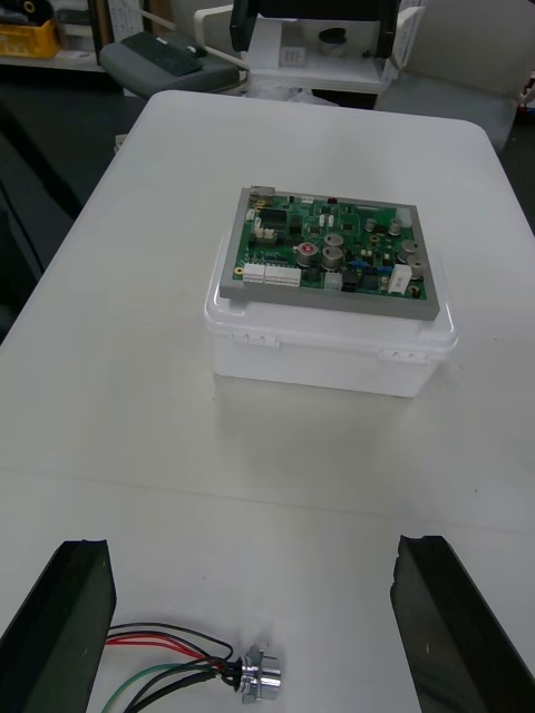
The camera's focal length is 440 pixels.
The surface at (137, 524) is how far from the camera, in cm? A rough figure will do. Digits only.
Answer: 39
What's the depth of the socket at (260, 674) in this frame, in cm? A rough figure will do. Digits only.
Answer: 32
Please tell me the depth of the surface at (61, 455) as seen from the camera. Answer in cm. A rough figure will do. Digits only.
Answer: 43
Which of these two is further from the camera: the surface at (310, 441), the surface at (284, 80)?
Answer: surface at (284, 80)
In this image, which is closer: the surface at (225, 588) or the surface at (416, 95)?
Answer: surface at (225, 588)
Could you estimate how far the surface at (55, 130) is from the camera, in cm? A rough figure will do. Digits only.
Answer: 210
